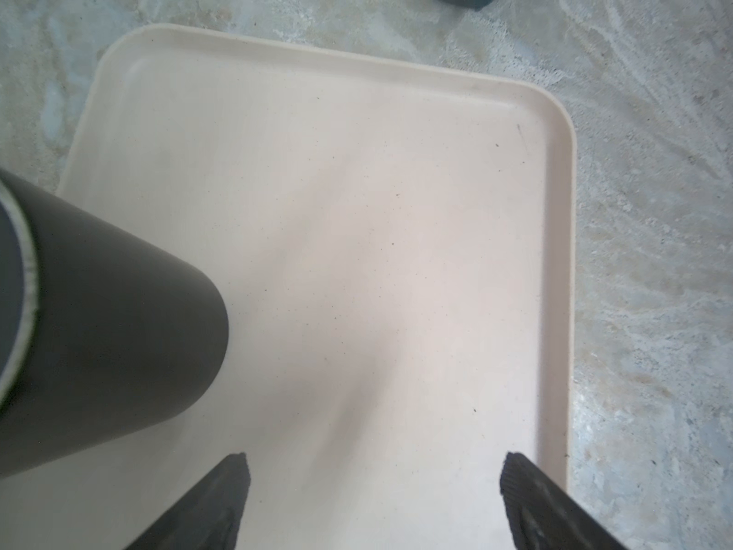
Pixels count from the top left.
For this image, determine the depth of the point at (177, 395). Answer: 5.2 in
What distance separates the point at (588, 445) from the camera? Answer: 6.1 in
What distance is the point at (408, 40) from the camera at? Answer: 8.1 in
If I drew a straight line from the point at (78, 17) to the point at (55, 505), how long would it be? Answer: 10.3 in
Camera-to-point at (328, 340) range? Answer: 6.4 in
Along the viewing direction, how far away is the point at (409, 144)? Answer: 7.3 in
